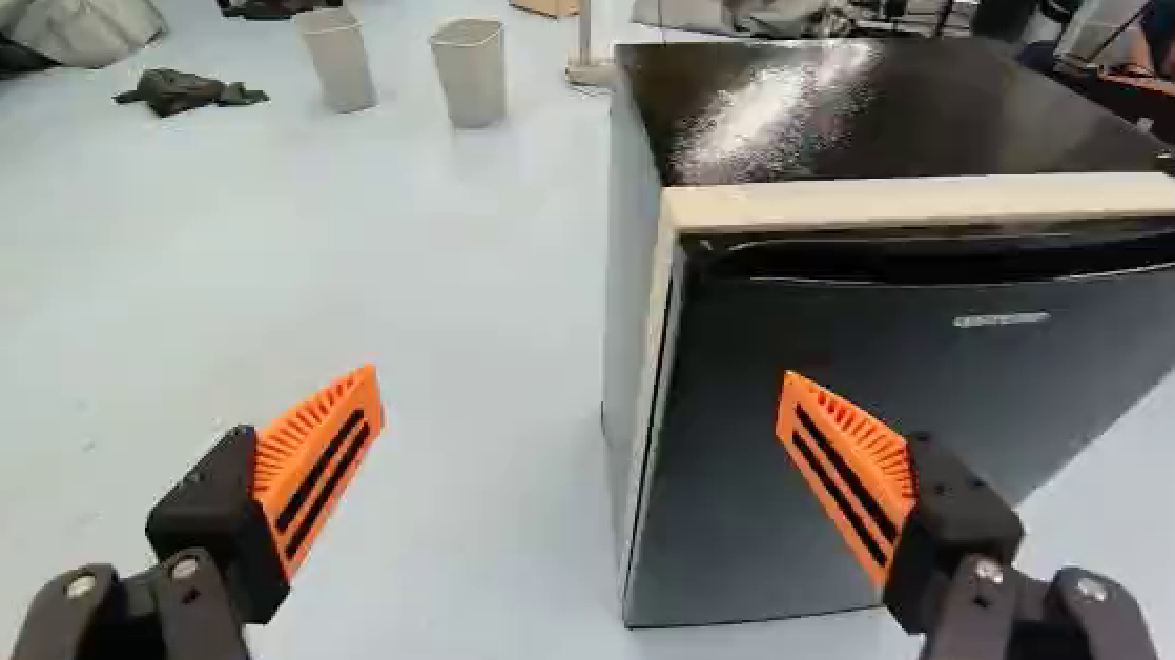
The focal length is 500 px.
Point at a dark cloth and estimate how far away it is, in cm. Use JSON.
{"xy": [167, 91], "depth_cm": 230.6}
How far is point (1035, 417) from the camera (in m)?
0.466
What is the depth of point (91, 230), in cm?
167.4
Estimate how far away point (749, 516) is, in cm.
57.5
